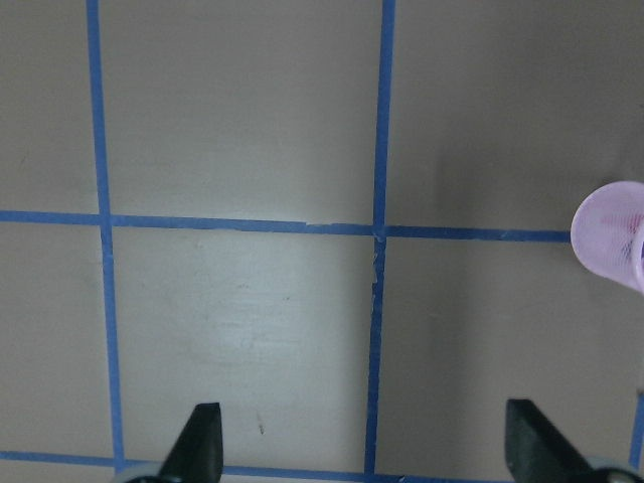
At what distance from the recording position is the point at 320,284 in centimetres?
41.2

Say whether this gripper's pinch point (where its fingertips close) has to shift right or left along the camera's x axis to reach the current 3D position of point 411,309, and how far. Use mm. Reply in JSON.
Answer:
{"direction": "right", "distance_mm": 64}

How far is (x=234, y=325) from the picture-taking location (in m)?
0.423

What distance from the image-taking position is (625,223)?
0.319 m

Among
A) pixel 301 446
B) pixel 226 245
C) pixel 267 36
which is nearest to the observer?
pixel 267 36

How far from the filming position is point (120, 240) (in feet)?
1.359

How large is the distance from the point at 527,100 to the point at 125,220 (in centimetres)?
35.4

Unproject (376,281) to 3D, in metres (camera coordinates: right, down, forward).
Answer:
(0.046, 0.033, 0.409)

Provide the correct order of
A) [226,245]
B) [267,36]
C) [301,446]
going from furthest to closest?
[301,446], [226,245], [267,36]

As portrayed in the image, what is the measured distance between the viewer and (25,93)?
397 mm

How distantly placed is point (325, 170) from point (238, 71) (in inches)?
4.22

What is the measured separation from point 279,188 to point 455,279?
0.561 feet

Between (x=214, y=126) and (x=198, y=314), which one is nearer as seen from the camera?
(x=214, y=126)

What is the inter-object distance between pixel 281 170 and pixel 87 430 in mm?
314

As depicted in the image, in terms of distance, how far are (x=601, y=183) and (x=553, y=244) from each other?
0.061 metres

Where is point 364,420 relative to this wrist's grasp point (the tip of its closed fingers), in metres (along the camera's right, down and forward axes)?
(0.025, 0.106, 0.273)

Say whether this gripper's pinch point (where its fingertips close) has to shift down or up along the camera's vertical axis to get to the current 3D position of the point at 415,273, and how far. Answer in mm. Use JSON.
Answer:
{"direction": "up", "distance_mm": 32}

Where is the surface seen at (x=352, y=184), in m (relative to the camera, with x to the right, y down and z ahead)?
(0.024, -0.050, 0.395)

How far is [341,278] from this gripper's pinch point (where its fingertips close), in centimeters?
25.1

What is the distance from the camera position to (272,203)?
40.2 centimetres

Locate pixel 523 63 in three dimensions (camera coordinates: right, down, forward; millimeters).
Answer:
(159, -143, 372)

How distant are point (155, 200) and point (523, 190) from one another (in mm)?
314

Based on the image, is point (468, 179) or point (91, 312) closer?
point (468, 179)

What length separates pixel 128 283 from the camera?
0.421 m

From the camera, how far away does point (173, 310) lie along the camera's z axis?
1.389ft

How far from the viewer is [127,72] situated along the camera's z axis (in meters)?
0.389

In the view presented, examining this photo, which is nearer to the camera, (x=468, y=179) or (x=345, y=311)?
(x=468, y=179)
